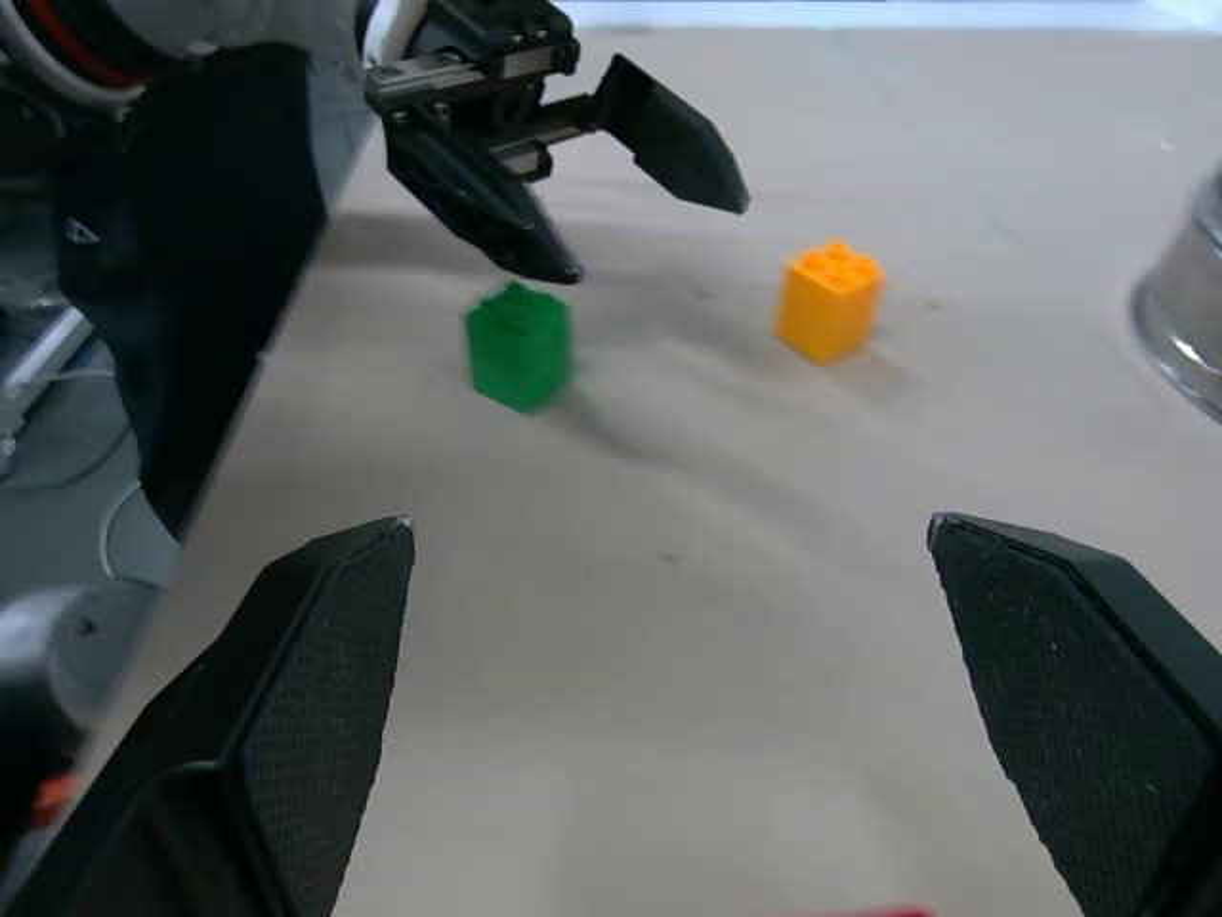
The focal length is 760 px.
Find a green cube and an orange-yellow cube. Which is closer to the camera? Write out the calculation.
Green cube: at (518, 344), depth: about 27.5 cm
Orange-yellow cube: at (831, 298), depth: about 30.6 cm
Compare the depths: 27.5 < 30.6
Closer to the camera: green cube
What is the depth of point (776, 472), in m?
0.278
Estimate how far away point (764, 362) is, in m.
0.326
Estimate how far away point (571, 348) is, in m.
0.301
